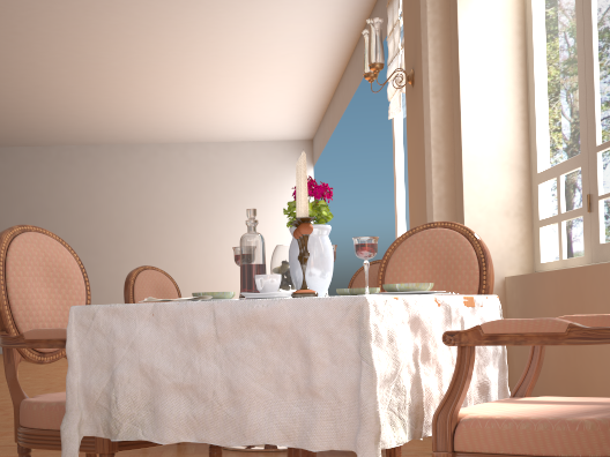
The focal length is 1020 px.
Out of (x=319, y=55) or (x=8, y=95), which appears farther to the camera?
(x=8, y=95)

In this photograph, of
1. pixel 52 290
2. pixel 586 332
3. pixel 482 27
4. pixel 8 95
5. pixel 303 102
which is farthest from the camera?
pixel 303 102

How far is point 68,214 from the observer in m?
19.6

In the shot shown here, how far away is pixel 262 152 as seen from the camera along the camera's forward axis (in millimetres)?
20024

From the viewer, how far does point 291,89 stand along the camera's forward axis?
15.6 meters

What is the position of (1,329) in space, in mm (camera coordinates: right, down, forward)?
(-850, 283, 2820)

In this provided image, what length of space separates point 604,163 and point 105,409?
2752 mm

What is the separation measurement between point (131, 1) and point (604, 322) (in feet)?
30.6

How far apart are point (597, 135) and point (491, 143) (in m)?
0.99

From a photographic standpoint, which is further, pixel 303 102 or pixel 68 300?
pixel 303 102

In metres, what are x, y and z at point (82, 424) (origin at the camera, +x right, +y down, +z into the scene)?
(-0.52, 0.46, 2.34)

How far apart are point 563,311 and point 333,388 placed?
261cm

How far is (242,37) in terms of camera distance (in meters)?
12.6

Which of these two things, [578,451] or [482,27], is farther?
[482,27]

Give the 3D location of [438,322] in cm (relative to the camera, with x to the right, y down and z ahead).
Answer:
(30, 21, 229)

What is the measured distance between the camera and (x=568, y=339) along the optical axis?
195cm

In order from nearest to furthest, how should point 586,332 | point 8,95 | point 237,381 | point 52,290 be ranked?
point 586,332 < point 237,381 < point 52,290 < point 8,95

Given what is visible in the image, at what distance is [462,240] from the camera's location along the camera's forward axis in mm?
3271

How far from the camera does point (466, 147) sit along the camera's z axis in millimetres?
5366

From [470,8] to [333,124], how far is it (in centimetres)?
1074

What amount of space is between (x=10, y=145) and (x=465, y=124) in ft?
51.3

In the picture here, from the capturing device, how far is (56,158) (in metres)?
19.7

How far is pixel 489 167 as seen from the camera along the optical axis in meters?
5.37
